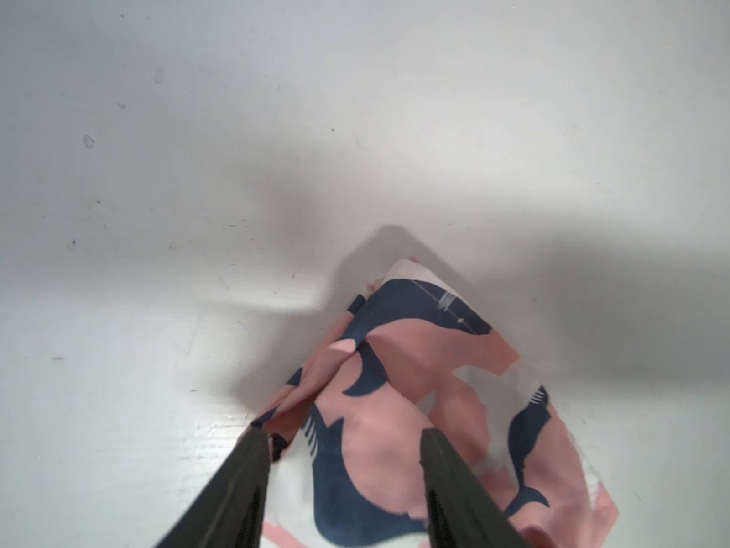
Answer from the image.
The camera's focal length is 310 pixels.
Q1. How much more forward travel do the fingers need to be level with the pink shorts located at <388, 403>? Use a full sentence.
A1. Along where the gripper points, the separation between its tips and the pink shorts located at <388, 403> is 4.2 centimeters.

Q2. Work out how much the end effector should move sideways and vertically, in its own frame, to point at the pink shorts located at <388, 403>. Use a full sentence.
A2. To line the gripper up with the pink shorts located at <388, 403> in its own frame, it should move 1.9 centimeters to the right and 3.2 centimeters down.

